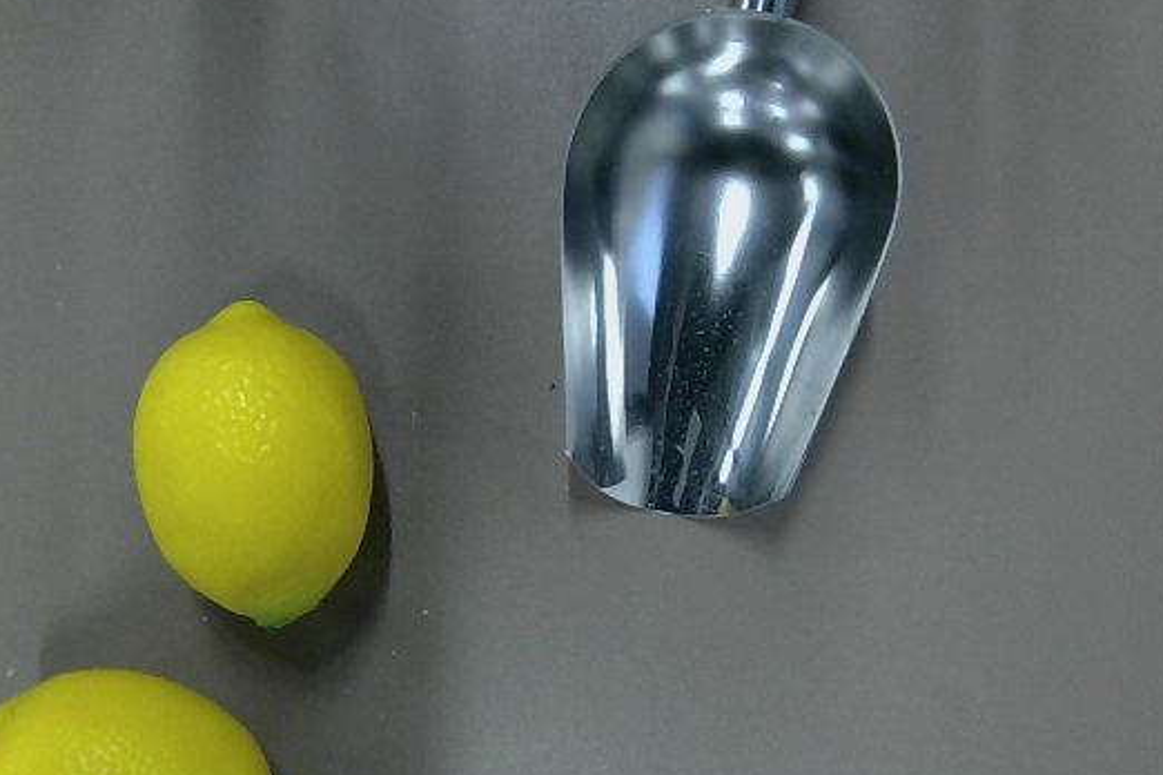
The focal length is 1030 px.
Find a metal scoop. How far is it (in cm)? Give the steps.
Location: (727, 290)
Edge pixels: (731, 7), (731, 513)
Span in the image = 513 - 7 = 506 px
Real span ≈ 14.7 cm
Distance = focal length × real span / span in the image = 1030 × 14.7 / 506 = 29.9 cm
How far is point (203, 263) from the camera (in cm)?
33.7
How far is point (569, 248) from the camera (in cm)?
31.0
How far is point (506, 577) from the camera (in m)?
0.333
